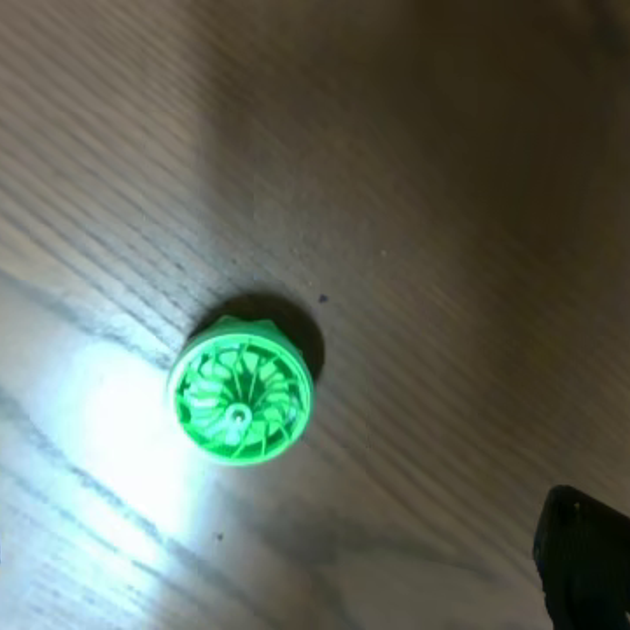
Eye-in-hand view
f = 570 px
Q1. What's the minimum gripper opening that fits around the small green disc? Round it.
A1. roughly 5 cm

